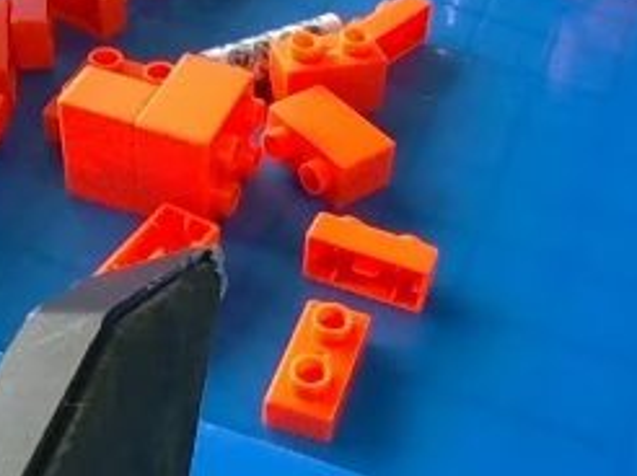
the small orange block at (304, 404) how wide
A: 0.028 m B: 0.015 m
B
